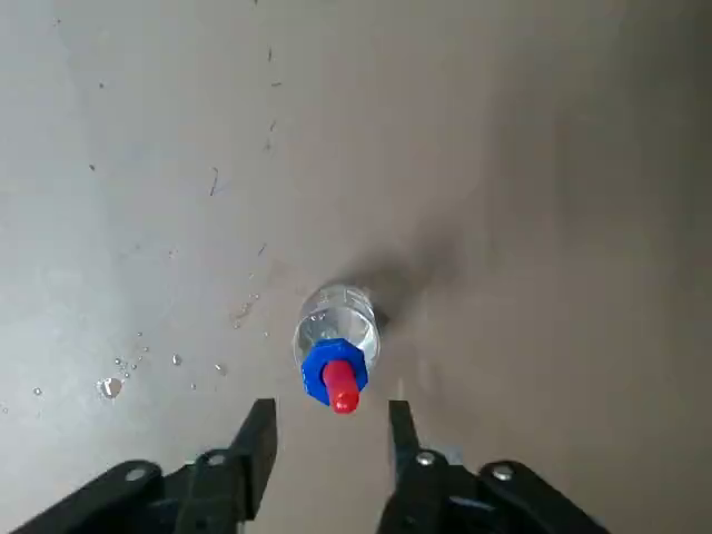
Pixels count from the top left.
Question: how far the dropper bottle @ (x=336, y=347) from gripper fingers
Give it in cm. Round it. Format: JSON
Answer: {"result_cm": 7}

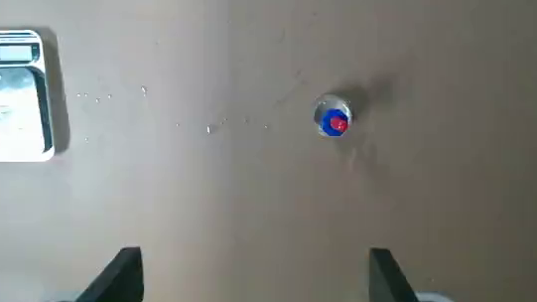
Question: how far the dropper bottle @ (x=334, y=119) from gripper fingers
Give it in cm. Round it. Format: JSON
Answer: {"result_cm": 35}

